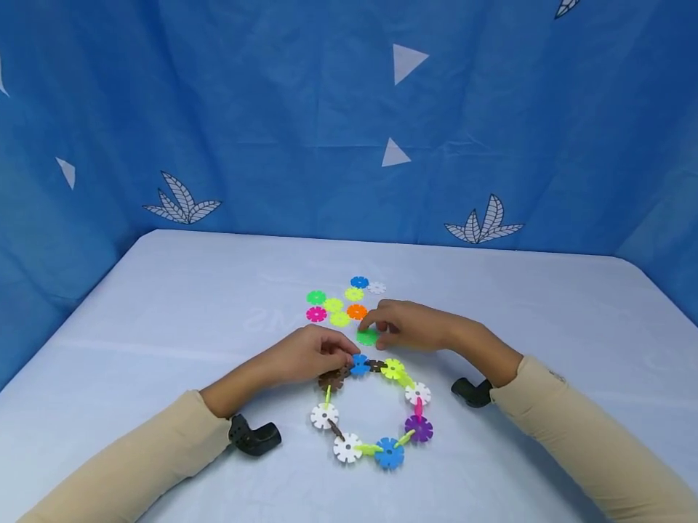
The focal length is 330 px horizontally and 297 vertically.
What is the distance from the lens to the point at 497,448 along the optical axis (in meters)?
0.394

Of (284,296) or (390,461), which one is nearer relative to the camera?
(390,461)

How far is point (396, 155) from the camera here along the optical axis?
569mm

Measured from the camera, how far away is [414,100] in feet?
1.677

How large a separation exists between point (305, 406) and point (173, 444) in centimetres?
15.3

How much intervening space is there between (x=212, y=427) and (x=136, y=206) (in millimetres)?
509

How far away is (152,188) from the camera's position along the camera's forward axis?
0.619 m

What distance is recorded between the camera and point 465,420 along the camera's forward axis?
41.3 cm

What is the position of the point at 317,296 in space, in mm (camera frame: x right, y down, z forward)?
(-54, 65, 564)

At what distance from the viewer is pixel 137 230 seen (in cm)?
65.5

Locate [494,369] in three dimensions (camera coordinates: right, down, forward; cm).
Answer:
(16.2, 13.3, 37.5)

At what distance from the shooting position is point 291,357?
0.395 m

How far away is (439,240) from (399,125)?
27.2 centimetres

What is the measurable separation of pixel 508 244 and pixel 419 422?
465 millimetres

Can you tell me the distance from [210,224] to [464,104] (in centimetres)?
52.1

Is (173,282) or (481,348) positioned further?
(173,282)

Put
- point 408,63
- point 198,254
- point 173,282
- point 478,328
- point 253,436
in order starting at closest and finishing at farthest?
point 253,436, point 478,328, point 408,63, point 173,282, point 198,254

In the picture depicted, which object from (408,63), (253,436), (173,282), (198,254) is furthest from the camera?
(198,254)

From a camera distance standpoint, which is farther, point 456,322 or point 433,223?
point 433,223

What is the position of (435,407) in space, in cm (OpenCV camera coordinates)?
(11.0, 20.6, 42.7)

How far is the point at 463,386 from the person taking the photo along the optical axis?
0.431 metres

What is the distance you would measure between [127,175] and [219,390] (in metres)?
0.477

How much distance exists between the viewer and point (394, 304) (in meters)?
0.471
